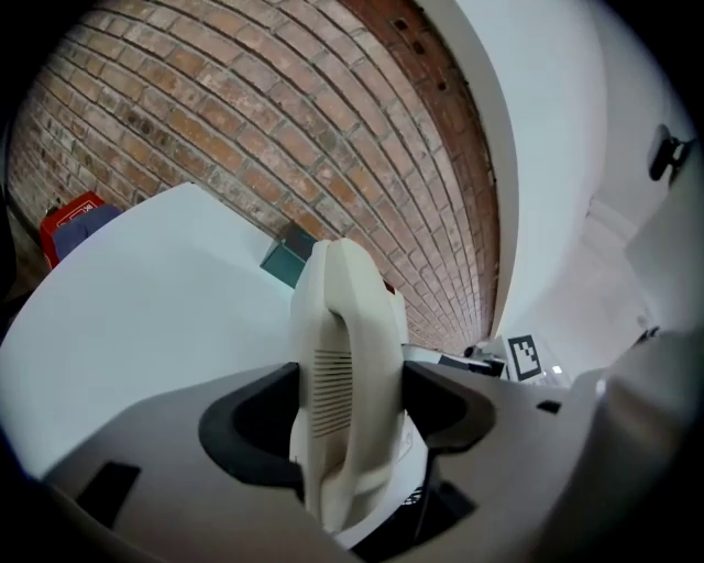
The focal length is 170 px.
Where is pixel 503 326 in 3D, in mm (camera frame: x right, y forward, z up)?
(1602, 1370, -472)

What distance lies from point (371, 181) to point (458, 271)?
2.115 feet

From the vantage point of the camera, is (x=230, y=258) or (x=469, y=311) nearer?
(x=230, y=258)

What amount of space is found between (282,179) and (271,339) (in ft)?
1.144

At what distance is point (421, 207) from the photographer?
1.588 feet

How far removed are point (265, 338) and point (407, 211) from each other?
1.641 ft

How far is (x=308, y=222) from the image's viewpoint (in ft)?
1.401

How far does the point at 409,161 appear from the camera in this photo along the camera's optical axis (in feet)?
1.251

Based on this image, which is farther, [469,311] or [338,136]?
[469,311]

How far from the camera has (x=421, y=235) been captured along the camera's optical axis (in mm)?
558

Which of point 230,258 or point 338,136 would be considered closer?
point 230,258

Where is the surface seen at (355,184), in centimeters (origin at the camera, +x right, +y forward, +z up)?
(1.0, 39.3, 25.2)

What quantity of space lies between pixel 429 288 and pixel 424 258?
21.6 centimetres

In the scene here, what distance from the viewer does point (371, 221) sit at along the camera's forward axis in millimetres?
474

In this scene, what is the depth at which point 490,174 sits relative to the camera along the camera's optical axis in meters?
0.445

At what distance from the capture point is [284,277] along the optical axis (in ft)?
1.096

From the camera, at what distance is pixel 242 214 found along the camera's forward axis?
1.180ft
